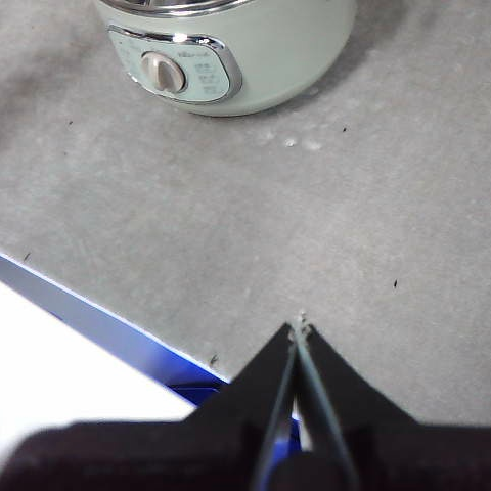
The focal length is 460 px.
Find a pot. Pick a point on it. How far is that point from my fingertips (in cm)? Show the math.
Where the fingertips would meet: pixel (301, 332), depth: about 13.4 cm
Pot: pixel (231, 51), depth: about 38.2 cm
Forward = object depth - fingertip depth = 38.2 - 13.4 = 24.8 cm
Right of the fingertips: about -5.8 cm
Down from the fingertips: about -18.5 cm
Total distance = sqrt(forward^2 + right^2 + down^2) = sqrt(24.8^2 + (-5.8)^2 + (-18.5)^2) = 31.5 cm
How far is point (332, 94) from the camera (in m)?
0.47
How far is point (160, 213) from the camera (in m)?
0.44
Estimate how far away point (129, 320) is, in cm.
39.7
